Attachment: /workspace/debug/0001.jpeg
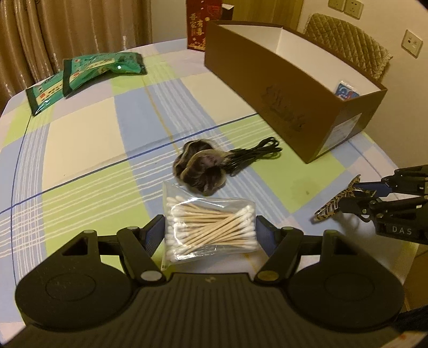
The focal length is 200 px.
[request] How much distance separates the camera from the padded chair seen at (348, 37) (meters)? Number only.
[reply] 0.531
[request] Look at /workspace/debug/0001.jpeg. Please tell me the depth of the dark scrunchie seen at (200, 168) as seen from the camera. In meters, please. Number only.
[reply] 0.206
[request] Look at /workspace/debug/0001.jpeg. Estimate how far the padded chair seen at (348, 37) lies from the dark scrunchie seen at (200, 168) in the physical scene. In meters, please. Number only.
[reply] 0.855
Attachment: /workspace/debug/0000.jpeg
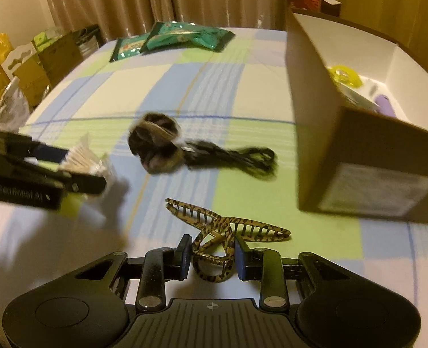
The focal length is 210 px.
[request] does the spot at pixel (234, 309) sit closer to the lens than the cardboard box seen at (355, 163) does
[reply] yes
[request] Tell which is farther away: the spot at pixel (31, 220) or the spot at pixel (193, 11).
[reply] spot at pixel (193, 11)
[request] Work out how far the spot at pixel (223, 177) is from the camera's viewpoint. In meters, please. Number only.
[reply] 0.214
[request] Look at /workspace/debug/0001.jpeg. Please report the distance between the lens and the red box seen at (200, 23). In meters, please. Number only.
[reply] 0.427
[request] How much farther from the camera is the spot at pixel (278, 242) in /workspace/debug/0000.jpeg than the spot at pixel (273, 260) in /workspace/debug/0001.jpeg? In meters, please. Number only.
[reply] 0.096
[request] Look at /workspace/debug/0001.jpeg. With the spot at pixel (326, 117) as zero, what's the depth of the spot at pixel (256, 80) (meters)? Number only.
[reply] 0.091
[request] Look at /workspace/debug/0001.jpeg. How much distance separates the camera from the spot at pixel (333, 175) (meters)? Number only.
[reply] 0.266
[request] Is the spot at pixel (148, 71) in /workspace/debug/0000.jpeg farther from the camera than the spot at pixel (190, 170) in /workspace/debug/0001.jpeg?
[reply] yes
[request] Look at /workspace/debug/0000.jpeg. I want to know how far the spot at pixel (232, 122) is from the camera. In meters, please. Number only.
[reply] 0.264
